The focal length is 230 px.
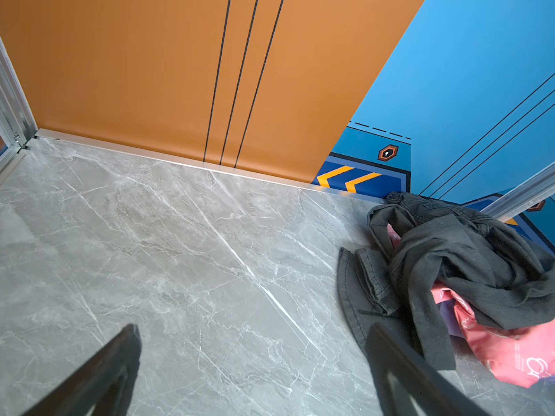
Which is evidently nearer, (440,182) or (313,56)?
(313,56)

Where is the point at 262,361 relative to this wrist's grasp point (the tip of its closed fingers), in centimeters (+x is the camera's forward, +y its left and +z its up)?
(21.8, 1.2, -14.1)

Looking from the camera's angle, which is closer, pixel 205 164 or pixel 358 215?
pixel 205 164

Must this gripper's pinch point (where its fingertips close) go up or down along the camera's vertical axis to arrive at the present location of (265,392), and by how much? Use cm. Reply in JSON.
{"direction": "down", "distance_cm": 16.5}

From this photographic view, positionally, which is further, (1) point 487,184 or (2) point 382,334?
(1) point 487,184

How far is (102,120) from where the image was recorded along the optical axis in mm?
419

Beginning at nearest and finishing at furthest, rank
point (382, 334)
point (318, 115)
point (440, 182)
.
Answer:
point (382, 334), point (318, 115), point (440, 182)

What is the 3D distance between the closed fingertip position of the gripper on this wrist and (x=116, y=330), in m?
0.270

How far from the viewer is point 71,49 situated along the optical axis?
331 mm

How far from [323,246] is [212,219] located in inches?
8.74

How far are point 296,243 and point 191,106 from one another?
313 millimetres

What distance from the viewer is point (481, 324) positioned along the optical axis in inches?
15.25

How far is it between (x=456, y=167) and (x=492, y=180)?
5.51 inches

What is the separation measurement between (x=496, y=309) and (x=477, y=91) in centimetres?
37.1

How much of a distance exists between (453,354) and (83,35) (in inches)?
28.27

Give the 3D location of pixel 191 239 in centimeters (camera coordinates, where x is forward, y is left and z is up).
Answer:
(37.5, 14.4, -4.8)

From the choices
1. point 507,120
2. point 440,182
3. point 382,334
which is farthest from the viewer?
point 440,182

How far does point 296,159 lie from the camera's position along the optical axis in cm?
55.0

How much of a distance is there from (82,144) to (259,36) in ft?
1.203

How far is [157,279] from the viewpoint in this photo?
1.045 feet

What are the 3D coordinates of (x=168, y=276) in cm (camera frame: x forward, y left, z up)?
(32.8, 16.0, -9.3)

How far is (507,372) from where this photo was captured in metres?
0.371

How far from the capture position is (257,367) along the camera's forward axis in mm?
306

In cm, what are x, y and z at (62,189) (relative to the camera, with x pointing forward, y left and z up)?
(34.0, 34.3, 2.8)

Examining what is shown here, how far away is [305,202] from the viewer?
0.532m

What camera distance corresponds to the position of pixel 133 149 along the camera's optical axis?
44.4 centimetres

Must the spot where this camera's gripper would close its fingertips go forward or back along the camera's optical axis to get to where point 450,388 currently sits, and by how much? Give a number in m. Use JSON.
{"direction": "back", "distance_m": 0.026}
